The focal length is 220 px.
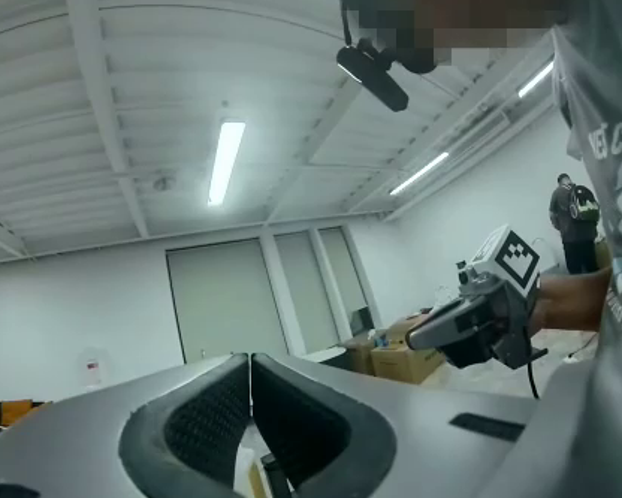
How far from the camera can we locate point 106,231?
2271 millimetres

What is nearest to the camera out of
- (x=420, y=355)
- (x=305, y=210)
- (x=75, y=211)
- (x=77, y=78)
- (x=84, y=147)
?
(x=77, y=78)

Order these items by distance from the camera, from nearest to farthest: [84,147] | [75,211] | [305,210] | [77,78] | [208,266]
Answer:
[77,78] < [84,147] < [75,211] < [208,266] < [305,210]

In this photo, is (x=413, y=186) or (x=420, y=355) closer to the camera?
(x=420, y=355)

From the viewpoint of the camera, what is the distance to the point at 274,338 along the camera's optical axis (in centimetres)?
337.2

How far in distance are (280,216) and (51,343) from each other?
13.012ft

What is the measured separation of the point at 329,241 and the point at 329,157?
78.60 inches

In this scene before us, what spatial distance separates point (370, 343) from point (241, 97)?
331.9 centimetres

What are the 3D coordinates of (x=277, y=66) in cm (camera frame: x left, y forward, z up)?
(17.8, 137.5, 133.4)

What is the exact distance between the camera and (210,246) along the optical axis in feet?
10.97

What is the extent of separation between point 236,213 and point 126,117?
224.0 centimetres

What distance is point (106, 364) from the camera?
6.284ft

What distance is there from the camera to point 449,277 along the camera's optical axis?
172.86 inches

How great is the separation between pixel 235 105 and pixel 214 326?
2.81 m

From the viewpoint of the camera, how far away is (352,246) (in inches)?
183.07

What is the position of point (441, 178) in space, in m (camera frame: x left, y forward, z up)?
(-2.524, 4.118, 1.294)

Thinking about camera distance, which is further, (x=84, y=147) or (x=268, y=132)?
(x=268, y=132)

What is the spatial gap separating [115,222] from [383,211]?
5196mm

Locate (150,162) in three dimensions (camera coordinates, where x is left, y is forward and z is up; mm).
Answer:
(1471, 1683, 838)

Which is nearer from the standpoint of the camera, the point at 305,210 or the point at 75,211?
the point at 75,211

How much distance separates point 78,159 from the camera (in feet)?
3.92

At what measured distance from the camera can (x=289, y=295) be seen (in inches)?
145.61

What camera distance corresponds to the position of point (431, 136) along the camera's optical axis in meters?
2.84
